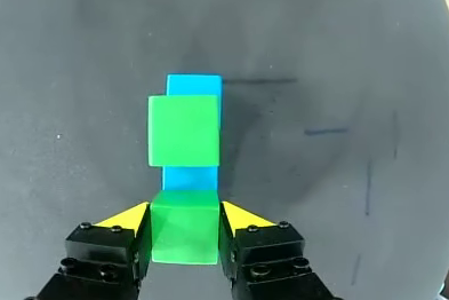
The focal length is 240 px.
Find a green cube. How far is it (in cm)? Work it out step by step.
Position in the image: (182, 120)
Opposite edges: (183, 95), (183, 165)
Span in pixels = 165 - 95 = 70 px
Physical span ~ 2.9 cm
Distance from the camera = focal length * physical span / span in pixels = 240 * 2.9 / 70 = 9.9 cm
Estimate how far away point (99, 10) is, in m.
0.168
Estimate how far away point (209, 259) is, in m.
0.092
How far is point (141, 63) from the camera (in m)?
0.163
